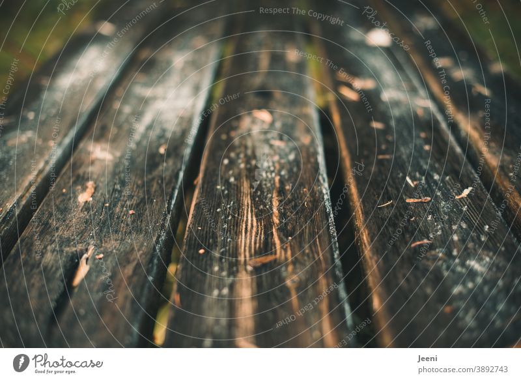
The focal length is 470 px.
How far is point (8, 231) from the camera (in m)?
0.283
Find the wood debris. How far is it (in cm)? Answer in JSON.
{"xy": [83, 267], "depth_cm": 26.4}
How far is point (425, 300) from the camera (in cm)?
24.3
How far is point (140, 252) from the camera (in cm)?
27.0
